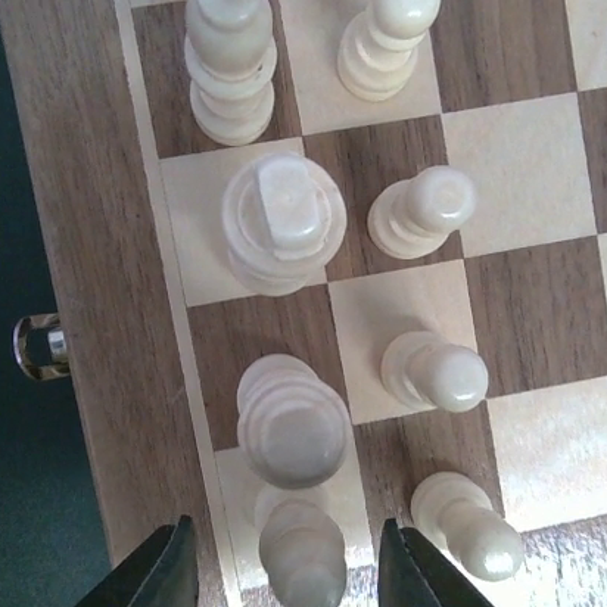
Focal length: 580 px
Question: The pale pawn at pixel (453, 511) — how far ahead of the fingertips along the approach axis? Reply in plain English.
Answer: 0.016 m.

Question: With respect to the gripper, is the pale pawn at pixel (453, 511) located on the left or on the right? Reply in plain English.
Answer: Hmm, right.

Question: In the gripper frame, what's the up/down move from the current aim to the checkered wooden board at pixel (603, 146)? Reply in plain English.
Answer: 0.059 m up relative to the gripper axis.

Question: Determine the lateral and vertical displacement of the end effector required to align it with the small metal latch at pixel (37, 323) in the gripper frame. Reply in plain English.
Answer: Shift 0.056 m to the left and 0.024 m up.

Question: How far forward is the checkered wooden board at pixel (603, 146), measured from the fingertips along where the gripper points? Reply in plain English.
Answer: 0.059 m from the fingertips.

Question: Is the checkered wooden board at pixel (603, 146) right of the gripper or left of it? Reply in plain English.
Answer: Pretty sure it's right.

